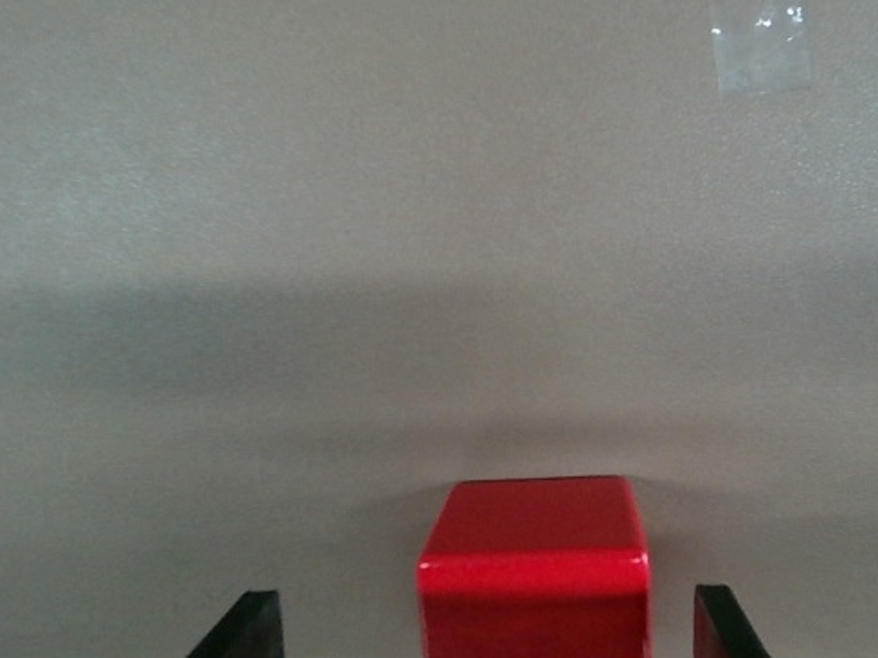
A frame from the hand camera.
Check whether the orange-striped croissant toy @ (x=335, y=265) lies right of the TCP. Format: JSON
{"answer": null}
At which pixel can you see the red block, and how far away, in mm? Format: JSON
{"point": [535, 615], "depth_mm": 148}
